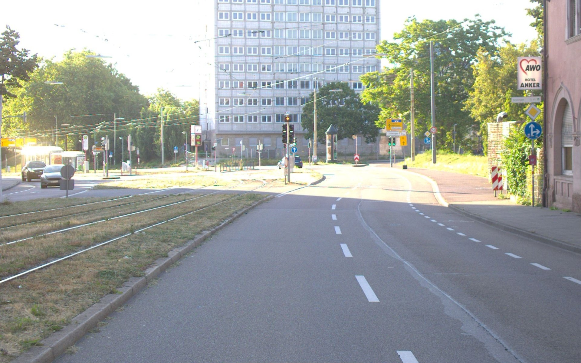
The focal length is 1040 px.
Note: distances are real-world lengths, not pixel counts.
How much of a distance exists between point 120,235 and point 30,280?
7076 millimetres

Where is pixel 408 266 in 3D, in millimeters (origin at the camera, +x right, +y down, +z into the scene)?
(1925, 1408, 16636)

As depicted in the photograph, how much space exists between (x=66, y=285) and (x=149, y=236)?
25.5ft

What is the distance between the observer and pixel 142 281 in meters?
12.9

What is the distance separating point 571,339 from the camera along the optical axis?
9480 mm

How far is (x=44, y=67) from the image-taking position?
3493 centimetres

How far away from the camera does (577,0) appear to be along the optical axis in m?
31.7

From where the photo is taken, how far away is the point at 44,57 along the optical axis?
35.0m

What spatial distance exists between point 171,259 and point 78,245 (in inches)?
89.1

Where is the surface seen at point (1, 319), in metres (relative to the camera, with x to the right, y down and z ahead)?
(-2.66, 1.30, 9.59)

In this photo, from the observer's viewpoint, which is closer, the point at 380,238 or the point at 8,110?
the point at 380,238

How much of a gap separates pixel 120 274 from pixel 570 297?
556 cm

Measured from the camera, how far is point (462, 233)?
1005 inches

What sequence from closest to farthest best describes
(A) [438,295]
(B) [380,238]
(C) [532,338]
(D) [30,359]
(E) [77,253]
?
(D) [30,359] → (C) [532,338] → (A) [438,295] → (E) [77,253] → (B) [380,238]

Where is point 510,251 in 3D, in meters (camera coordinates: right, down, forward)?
(4.31, 1.41, 20.09)

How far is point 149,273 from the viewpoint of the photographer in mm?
13580

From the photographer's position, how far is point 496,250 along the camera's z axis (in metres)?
20.1

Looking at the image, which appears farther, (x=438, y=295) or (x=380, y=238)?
(x=380, y=238)

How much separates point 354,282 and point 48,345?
6.41 meters

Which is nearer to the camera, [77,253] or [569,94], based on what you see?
[77,253]

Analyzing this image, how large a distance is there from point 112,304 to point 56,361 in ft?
9.54

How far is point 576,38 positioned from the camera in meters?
31.8

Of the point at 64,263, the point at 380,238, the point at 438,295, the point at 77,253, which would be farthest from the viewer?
the point at 380,238
